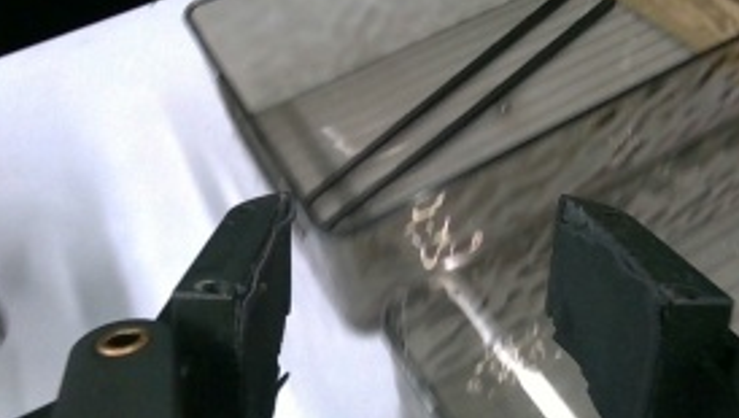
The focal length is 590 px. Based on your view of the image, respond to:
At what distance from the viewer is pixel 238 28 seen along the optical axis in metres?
0.29

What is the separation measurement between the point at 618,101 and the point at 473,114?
11.1 cm

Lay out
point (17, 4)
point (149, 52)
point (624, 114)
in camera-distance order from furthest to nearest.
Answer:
1. point (17, 4)
2. point (149, 52)
3. point (624, 114)

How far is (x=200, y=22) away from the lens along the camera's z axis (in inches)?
10.75

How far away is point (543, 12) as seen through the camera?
351 mm

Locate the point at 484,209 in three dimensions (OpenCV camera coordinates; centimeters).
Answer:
(4.0, 0.0, 20.5)

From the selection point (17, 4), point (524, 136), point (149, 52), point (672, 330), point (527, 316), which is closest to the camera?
point (672, 330)

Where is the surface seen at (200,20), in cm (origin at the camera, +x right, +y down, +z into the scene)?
(-7.9, -8.9, 27.2)

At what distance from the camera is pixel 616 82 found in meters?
0.31

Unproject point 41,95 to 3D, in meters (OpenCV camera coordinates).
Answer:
(-0.205, -0.071, 0.362)

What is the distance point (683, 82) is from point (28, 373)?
291mm

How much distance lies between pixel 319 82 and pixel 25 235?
0.17 m

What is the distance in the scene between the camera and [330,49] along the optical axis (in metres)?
0.32

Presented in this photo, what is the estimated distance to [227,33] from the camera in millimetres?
286

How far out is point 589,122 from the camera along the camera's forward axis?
204 millimetres

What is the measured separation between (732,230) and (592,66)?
117 millimetres

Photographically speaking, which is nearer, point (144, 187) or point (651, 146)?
point (651, 146)

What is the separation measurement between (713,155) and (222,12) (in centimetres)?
22.0

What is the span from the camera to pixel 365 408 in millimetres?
226

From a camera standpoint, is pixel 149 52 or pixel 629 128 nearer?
pixel 629 128

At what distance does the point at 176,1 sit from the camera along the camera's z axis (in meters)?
0.41

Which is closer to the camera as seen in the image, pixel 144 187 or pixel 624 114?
pixel 624 114

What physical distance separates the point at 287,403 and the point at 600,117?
159 millimetres
